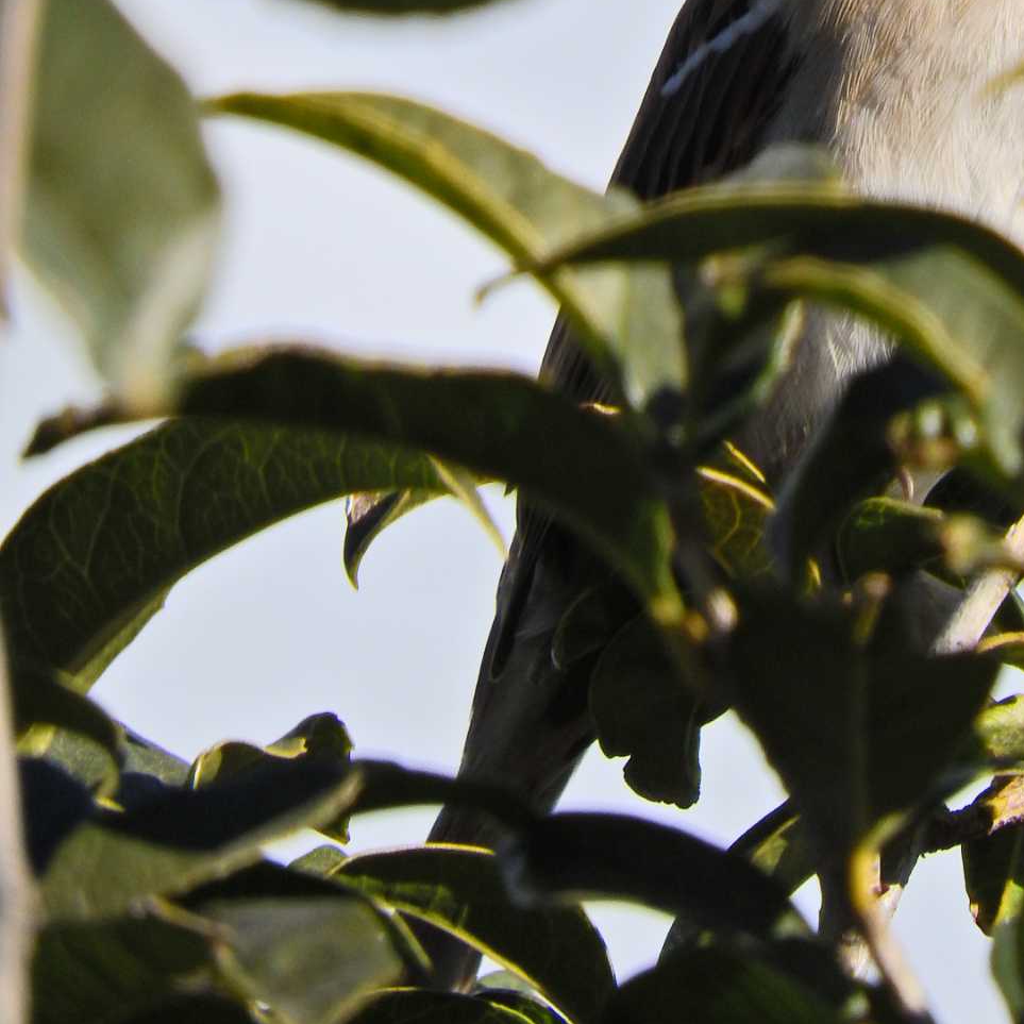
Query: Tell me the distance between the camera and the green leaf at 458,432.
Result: approximately 31 cm
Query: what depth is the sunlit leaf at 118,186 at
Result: approximately 29 cm
